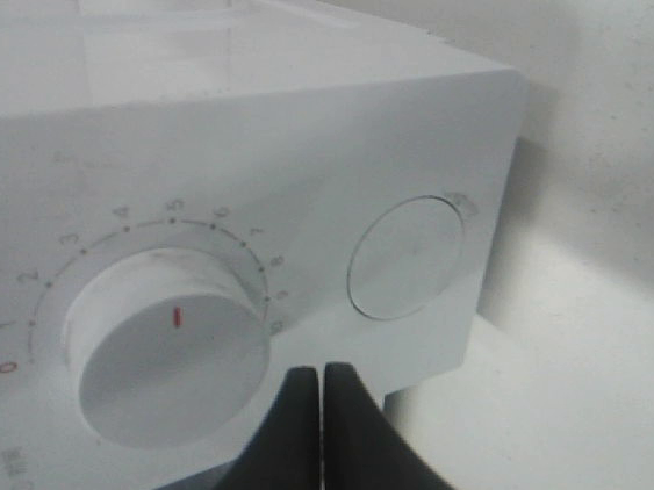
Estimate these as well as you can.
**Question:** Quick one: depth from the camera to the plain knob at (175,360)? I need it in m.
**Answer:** 0.104 metres

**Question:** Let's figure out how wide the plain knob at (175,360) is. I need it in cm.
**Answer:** 3.3 centimetres

